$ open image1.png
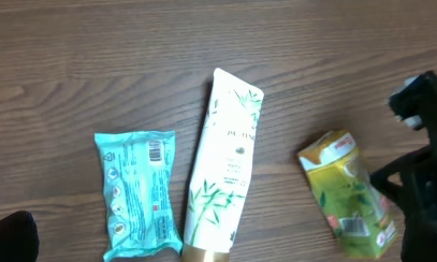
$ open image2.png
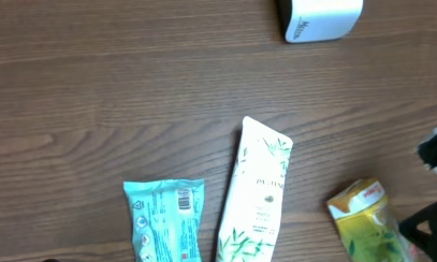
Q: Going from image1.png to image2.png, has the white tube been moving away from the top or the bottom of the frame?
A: the top
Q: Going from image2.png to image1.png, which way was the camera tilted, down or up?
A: down
